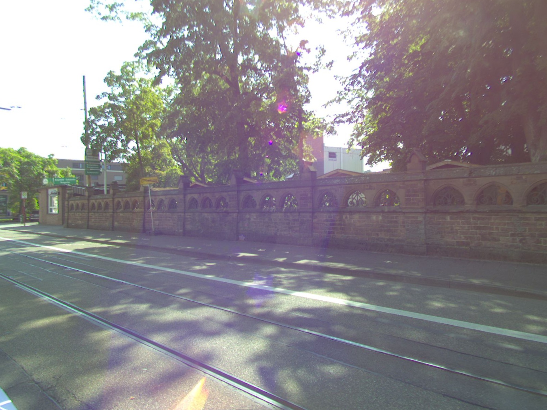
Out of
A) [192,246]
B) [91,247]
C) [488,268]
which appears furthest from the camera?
[91,247]

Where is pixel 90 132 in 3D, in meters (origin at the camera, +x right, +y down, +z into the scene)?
(-11.92, -4.60, 21.34)

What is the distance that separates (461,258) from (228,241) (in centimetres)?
816

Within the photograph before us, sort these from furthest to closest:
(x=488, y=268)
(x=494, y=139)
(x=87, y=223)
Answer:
(x=87, y=223), (x=494, y=139), (x=488, y=268)

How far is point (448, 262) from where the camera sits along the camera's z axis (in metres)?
8.51

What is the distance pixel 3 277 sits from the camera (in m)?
7.32

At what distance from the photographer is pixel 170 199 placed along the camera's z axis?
1667 cm

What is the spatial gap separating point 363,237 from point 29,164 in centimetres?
4246

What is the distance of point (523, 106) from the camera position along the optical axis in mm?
10131

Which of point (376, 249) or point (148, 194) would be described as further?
point (148, 194)

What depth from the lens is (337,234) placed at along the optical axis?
11.1 m

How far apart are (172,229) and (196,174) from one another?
2467 centimetres

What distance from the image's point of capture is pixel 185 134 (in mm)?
18369

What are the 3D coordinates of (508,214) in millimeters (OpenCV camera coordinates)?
(5513, 218, 8492)

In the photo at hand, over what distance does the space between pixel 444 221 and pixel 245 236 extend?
6994mm

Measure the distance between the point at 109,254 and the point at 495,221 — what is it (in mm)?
11456

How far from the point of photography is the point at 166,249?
1248cm

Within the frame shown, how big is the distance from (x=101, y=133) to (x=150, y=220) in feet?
22.9

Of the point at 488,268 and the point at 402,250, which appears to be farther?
the point at 402,250

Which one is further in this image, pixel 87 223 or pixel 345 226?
pixel 87 223

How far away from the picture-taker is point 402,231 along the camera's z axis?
992 centimetres

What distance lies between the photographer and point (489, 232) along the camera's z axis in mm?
8672

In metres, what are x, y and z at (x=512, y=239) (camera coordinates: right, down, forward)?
(5.56, 0.78, 8.43)
